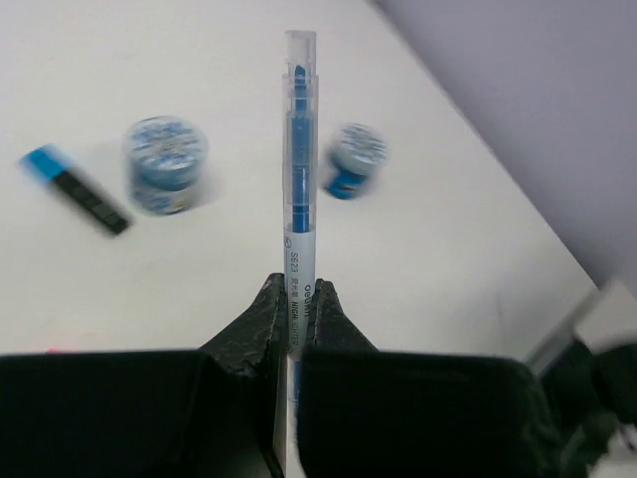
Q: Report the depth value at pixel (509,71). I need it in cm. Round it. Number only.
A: 68
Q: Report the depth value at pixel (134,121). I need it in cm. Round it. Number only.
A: 43
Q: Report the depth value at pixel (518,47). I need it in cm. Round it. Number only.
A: 65
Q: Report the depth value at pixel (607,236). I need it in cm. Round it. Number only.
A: 63
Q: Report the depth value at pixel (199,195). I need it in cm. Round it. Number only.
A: 42
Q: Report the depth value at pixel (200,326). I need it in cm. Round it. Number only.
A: 35
